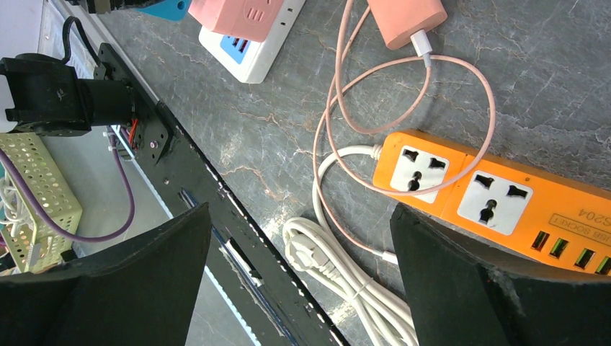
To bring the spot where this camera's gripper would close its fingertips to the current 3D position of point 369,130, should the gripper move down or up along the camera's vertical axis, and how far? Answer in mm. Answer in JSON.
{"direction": "up", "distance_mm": 53}

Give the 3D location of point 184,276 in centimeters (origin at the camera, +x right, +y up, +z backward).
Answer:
(-4.4, -3.8, -11.4)

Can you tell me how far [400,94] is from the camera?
0.248 m

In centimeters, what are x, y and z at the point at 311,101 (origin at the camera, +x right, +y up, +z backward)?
(0.7, 6.9, -29.5)

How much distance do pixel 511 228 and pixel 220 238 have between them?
323mm

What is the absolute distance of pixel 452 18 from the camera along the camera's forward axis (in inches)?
8.60

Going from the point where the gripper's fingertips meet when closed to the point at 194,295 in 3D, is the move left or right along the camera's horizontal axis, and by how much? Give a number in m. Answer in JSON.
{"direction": "left", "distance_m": 0.043}

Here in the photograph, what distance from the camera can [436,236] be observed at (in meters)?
0.100

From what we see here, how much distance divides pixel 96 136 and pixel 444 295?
24.22 inches

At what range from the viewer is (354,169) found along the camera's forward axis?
28.3 centimetres

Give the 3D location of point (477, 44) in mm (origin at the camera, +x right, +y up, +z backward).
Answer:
(120, 89, -213)

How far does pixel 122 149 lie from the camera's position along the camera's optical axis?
1.647 ft

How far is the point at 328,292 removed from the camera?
1.066 feet

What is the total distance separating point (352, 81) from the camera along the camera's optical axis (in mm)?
263

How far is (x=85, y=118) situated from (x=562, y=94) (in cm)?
47.3

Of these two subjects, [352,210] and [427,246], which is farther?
[352,210]

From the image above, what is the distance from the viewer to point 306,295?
34.6 centimetres

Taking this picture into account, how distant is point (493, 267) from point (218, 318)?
44.2 cm

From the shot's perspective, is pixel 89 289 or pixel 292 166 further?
pixel 292 166

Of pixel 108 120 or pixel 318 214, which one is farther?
pixel 108 120

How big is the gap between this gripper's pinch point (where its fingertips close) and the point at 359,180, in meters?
0.096

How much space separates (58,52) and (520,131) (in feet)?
2.370

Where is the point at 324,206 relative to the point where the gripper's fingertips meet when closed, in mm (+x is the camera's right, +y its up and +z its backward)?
(22, -15, -160)

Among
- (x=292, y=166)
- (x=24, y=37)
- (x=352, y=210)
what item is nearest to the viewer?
(x=352, y=210)

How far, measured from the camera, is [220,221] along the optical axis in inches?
15.86

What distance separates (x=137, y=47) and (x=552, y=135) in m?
0.482

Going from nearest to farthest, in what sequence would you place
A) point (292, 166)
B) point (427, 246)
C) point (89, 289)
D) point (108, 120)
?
1. point (89, 289)
2. point (427, 246)
3. point (292, 166)
4. point (108, 120)
